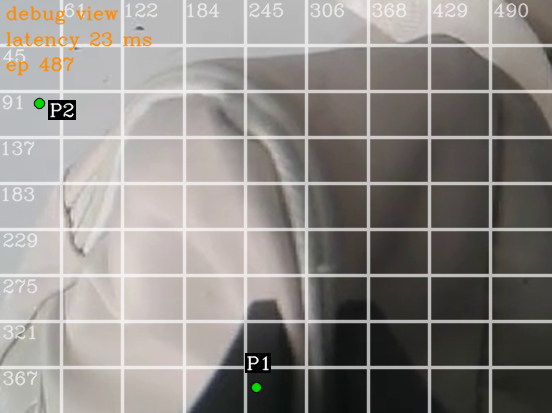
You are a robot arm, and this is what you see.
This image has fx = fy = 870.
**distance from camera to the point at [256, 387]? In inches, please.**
3.7

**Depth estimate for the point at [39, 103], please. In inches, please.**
16.7

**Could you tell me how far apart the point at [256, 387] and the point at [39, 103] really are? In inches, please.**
14.0

